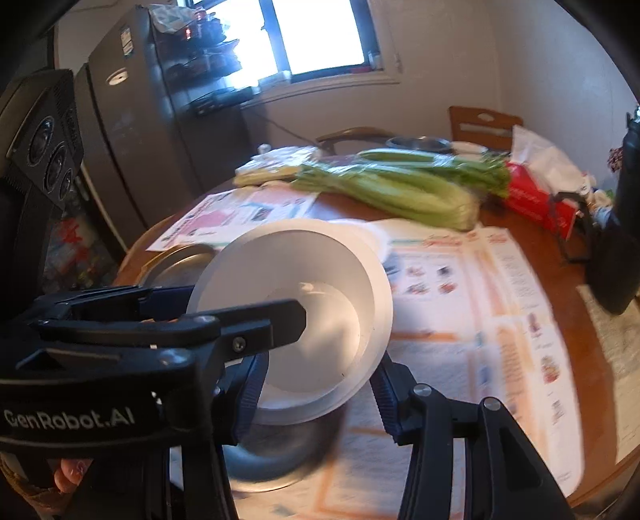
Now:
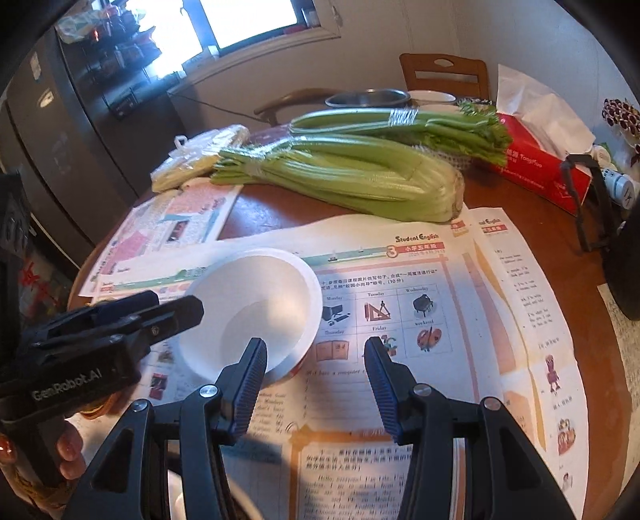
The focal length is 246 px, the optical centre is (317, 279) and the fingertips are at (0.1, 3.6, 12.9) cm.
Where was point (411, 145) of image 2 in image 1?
[447, 179]
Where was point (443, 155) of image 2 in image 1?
[468, 188]
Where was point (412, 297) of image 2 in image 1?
[437, 268]
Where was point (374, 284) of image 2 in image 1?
[412, 259]
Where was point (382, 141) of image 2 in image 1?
[427, 175]
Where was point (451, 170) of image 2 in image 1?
[470, 196]
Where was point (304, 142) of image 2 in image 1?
[373, 169]
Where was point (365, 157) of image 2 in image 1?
[415, 183]
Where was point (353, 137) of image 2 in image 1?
[407, 170]
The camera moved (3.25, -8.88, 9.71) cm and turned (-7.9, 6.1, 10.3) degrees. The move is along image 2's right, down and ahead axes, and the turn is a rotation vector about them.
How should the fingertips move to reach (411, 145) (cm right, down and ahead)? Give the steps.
Same point in image 1: (447, 179)
Lens distortion: too large to triangulate
Depth by eye ≈ 25.1 cm
Right of the camera ≈ 11.5 cm
Down from the camera ≈ -16.4 cm
From the fingertips = (right, down, depth) − fingertips = (11.5, -16.4, 25.1) − (0.1, 3.6, 12.9) = (11.4, -20.0, 12.2) cm
Between the fingers? no
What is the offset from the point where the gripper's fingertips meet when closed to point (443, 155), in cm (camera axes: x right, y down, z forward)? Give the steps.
Same point in image 1: (468, 188)
Lens distortion: too large to triangulate
Depth by eye ≈ 23.1 cm
Right of the camera ≈ 14.7 cm
Down from the camera ≈ -14.5 cm
From the fingertips = (right, down, depth) − fingertips = (14.7, -14.5, 23.1) − (0.1, 3.6, 12.9) = (14.6, -18.1, 10.2) cm
Between the fingers? no
